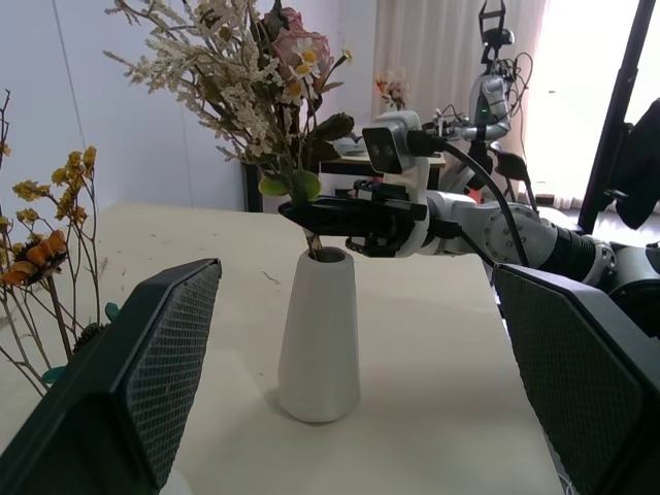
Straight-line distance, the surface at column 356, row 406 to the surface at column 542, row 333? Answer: 0.323 m
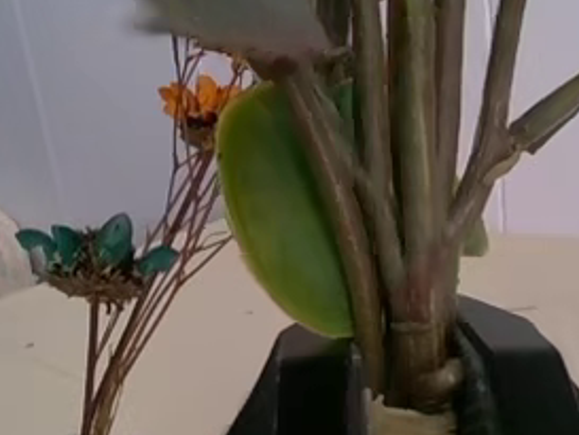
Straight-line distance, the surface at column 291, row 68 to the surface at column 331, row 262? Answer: 0.019 m
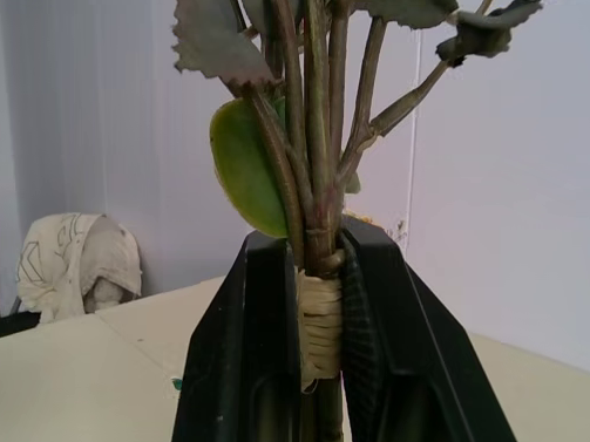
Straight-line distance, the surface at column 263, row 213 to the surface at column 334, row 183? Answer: 0.014 m
